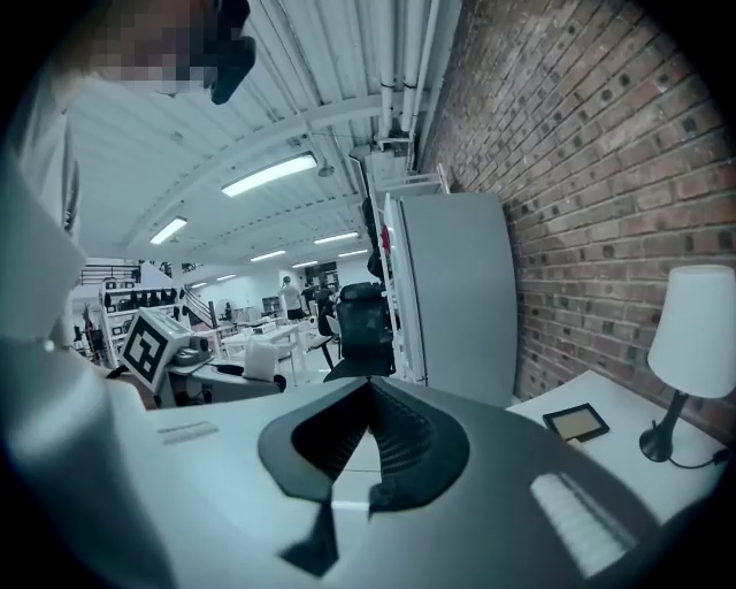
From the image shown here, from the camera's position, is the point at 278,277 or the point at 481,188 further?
the point at 278,277

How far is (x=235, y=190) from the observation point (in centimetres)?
155.9

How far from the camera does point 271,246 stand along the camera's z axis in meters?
3.542

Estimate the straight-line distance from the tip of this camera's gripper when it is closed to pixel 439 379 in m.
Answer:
0.766

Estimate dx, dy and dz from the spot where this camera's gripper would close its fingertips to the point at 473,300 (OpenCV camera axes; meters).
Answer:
(0.441, -0.017, 0.570)

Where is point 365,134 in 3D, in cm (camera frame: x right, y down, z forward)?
(-6.4, -180.7, 158.2)

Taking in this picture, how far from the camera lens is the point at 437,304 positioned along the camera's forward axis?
693 millimetres

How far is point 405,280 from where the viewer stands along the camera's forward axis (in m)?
0.698

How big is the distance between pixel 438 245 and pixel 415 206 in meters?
0.191

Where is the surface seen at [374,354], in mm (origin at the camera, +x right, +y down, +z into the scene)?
(32, 565, 1521)

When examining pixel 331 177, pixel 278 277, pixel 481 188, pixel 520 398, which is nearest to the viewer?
pixel 520 398

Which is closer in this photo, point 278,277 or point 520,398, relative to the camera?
point 520,398

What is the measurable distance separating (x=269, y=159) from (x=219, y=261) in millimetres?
3176

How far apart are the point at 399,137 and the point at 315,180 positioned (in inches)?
60.42

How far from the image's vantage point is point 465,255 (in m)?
0.668

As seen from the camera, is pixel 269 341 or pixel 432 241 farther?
pixel 269 341

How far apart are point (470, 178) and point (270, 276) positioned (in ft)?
13.697

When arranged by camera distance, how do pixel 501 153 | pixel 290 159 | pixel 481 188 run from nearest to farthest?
pixel 501 153, pixel 481 188, pixel 290 159

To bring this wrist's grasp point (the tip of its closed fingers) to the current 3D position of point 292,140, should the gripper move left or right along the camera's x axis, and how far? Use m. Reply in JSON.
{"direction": "left", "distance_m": 0.856}

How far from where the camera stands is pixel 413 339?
71.2 centimetres

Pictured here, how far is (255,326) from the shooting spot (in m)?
1.763

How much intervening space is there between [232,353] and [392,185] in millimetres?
2447

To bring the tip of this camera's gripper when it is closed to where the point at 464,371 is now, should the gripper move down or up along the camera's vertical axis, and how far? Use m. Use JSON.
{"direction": "down", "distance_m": 0.305}

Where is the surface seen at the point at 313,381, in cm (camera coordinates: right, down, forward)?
(-74.9, 116.3, 207.3)

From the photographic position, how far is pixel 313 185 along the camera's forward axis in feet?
8.183

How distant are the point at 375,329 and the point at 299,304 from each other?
9.591ft

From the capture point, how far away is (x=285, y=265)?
149.53 inches
